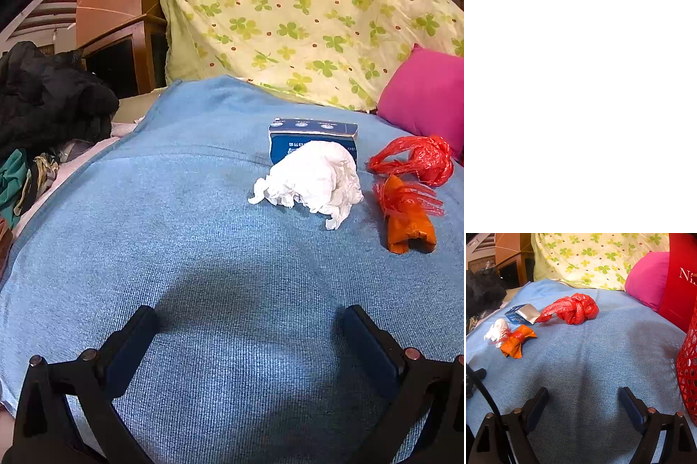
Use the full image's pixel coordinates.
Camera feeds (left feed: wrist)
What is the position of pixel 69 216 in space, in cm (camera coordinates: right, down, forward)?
(-18.5, -2.1, 19.8)

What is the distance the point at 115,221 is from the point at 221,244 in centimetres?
10.4

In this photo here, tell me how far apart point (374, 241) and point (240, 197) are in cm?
11.6

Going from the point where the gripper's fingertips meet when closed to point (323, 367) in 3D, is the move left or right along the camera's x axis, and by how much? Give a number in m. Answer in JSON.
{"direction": "right", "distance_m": 0.033}

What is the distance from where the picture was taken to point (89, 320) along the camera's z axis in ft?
0.354

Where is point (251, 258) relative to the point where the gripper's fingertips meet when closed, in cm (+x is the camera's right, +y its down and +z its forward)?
(0.3, -2.6, 0.8)

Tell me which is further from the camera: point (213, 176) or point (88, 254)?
point (213, 176)

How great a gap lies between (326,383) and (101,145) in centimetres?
60.3

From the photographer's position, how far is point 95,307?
0.115 meters

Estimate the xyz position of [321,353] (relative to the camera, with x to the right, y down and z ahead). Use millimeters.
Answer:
(42, 58, 87)

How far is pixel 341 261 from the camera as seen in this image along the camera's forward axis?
0.420 feet

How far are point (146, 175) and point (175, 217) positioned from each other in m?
0.099

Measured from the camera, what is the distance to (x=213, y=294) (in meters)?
0.118

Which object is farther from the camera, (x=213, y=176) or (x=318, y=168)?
(x=213, y=176)

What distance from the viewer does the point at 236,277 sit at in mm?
126

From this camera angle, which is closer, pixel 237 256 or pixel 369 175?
pixel 237 256

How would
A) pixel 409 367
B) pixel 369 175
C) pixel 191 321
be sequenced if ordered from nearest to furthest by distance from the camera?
pixel 409 367
pixel 191 321
pixel 369 175

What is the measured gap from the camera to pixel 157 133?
1.281 ft

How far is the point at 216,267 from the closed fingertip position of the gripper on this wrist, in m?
0.028

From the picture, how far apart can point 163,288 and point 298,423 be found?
0.103 metres

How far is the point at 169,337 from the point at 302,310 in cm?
7.1

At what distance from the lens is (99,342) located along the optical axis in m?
0.097

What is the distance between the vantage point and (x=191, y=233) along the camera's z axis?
0.156m

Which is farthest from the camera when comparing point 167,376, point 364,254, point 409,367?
point 364,254

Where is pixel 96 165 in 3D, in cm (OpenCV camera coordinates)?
(-22.3, -11.0, 29.8)

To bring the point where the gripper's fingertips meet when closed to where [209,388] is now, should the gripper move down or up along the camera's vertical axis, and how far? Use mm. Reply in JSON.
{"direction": "down", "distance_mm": 28}

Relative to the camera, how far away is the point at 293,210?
171 mm
